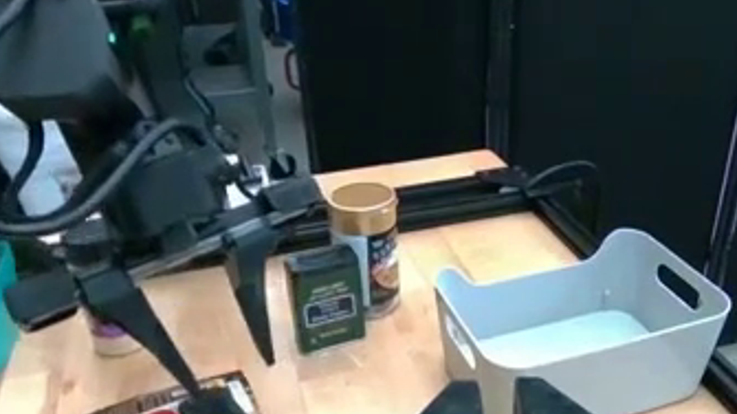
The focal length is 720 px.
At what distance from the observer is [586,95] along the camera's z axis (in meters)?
1.452

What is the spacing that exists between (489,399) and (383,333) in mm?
161

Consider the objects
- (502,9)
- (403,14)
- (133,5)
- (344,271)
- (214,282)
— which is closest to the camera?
(133,5)

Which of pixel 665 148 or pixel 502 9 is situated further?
pixel 665 148

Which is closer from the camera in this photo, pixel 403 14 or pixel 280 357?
pixel 280 357

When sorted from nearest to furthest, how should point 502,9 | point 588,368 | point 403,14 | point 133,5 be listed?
1. point 133,5
2. point 588,368
3. point 502,9
4. point 403,14

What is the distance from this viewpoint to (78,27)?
1.138 ft

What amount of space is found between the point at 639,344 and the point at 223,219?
0.283 meters

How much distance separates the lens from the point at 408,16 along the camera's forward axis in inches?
57.88

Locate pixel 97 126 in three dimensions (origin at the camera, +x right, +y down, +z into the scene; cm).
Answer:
(-13.9, -4.0, 38.6)

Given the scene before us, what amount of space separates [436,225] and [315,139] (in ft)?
2.816

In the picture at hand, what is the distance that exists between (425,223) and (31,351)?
40.1 centimetres

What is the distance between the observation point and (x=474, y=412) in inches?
3.41

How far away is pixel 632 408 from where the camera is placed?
0.492 meters

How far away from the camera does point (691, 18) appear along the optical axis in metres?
1.404

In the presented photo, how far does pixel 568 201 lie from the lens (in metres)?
0.814

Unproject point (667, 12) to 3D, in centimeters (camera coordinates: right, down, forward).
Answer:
(58.7, -38.0, 139.3)

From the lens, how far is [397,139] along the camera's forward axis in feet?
5.167

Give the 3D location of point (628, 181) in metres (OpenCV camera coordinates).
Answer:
(0.575, -0.056, 1.547)

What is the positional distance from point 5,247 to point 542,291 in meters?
0.485

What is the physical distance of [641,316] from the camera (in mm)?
594

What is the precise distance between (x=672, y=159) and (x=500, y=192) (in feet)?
2.953

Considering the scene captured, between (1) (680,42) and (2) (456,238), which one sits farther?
(1) (680,42)
